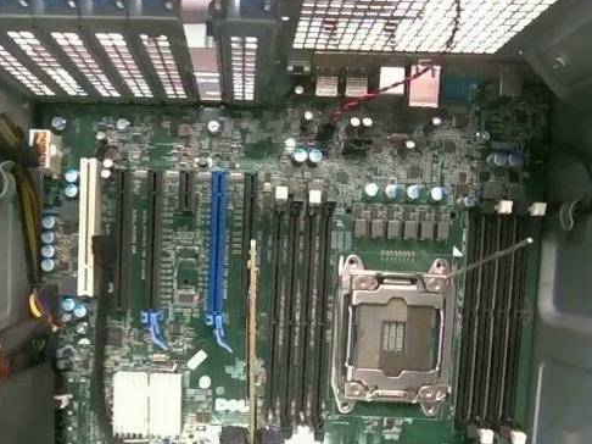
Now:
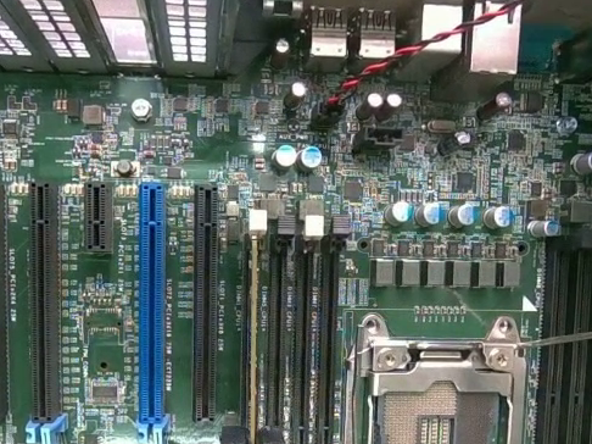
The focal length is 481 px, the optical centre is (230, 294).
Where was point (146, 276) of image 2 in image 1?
[214, 227]
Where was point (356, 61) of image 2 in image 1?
[343, 98]
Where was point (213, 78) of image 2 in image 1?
[257, 108]
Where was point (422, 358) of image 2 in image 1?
[384, 282]
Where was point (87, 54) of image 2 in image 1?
[184, 94]
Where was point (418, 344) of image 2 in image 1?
[381, 273]
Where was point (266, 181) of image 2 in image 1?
[288, 170]
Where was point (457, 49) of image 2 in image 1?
[402, 92]
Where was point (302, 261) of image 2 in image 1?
[309, 220]
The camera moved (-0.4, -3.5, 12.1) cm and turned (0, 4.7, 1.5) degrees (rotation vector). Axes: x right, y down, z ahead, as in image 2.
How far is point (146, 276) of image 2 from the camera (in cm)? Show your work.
Match in image 1: (214, 227)
Lens distortion: small
Without the rotation = (214, 227) rotated by (0, -4.7, -1.5) degrees = (173, 228)
Disparity in y = 228 - 276 = -48 px
Pixels from centre = 228 - 294 = -66 px
Depth = (focal length × move down - pixels from centre × move ahead) / disparity = (481 × (-3.5) - (-66) × 12.1) / (-48) = (-1683.5 - (-798.6)) / (-48) = -884.9 / (-48) = 18.4 cm
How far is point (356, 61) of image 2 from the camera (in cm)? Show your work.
Match in image 1: (343, 98)
Lens distortion: small
Without the rotation = (343, 98) rotated by (0, -4.7, -1.5) degrees = (297, 99)
Disparity in x = 297 - 356 = -59 px
Pixels from centre = 297 - 230 = 67 px
Depth = (focal length × move right - pixels from centre × move ahead) / disparity = (481 × (-0.4) - 67 × 12.1) / (-59) = (-192.4 - 810.7) / (-59) = -1003.1 / (-59) = 17.0 cm
